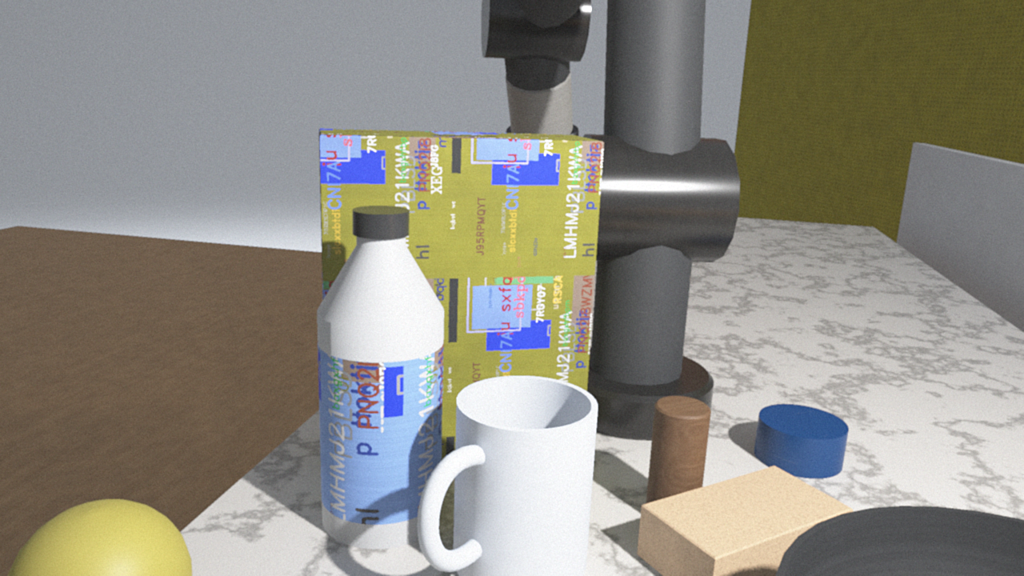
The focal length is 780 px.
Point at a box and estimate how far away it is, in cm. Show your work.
Location: (732, 525)
Edge pixels: (643, 559), (838, 501)
Apparent size = √((838 − 643)² + (559 − 501)²) = 203 px
True size ≈ 11.4 cm
Distance from the camera = focal length × true size ÷ apparent size = 780 × 11.4 ÷ 203 = 43.8 cm
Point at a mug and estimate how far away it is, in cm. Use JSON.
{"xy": [515, 481], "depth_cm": 37.2}
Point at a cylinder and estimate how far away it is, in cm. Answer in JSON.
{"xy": [801, 441], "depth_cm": 52.0}
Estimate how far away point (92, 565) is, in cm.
30.3
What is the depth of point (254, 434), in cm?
249.2
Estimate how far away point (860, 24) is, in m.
3.886
